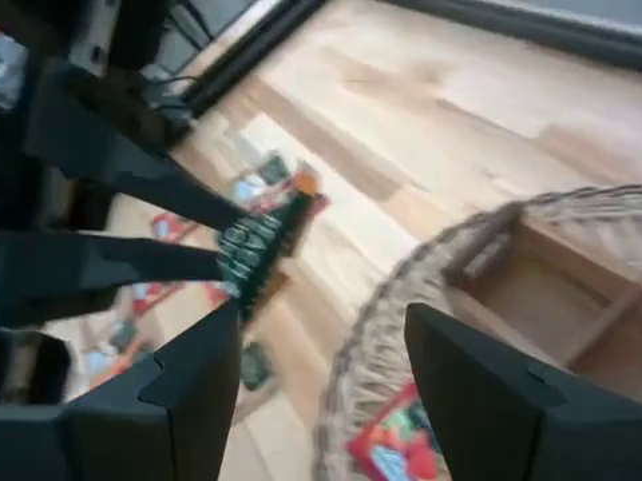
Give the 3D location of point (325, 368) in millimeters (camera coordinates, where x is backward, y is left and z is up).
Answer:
(-365, -3, -107)

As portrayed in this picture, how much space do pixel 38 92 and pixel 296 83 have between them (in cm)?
52.0

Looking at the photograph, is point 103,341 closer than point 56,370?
No

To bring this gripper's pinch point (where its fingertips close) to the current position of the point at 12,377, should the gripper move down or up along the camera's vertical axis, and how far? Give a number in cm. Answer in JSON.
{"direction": "down", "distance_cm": 2.8}

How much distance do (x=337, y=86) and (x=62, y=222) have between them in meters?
0.47

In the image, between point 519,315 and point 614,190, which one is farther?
point 614,190

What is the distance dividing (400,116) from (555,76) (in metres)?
0.14

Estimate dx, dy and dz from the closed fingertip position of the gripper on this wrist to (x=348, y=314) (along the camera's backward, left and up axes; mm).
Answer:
(-274, -22, -46)

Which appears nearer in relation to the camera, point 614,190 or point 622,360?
point 622,360

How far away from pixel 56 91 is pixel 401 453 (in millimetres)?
293

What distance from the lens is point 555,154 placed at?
1.245 feet

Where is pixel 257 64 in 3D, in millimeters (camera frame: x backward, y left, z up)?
(-675, 101, 276)

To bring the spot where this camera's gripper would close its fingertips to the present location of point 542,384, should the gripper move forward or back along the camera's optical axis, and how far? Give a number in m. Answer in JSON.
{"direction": "back", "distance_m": 0.042}

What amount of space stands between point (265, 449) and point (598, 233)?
0.991 ft

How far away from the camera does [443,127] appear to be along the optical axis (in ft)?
1.47

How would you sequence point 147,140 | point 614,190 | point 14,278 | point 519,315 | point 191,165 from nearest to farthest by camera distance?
point 14,278
point 147,140
point 519,315
point 614,190
point 191,165

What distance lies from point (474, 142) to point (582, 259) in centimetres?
17.7

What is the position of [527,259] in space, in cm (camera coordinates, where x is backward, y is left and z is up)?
(-32.2, -14.6, -1.4)

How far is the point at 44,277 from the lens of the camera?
120mm

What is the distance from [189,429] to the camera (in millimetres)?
65

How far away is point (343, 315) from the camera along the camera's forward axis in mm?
384

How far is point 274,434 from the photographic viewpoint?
35.3 cm

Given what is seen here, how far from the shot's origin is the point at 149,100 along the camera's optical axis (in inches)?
26.60

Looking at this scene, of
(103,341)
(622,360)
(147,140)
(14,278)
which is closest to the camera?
(14,278)

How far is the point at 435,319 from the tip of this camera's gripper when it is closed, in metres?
0.03

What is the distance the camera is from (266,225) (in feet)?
0.38

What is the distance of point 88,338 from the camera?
0.51 meters
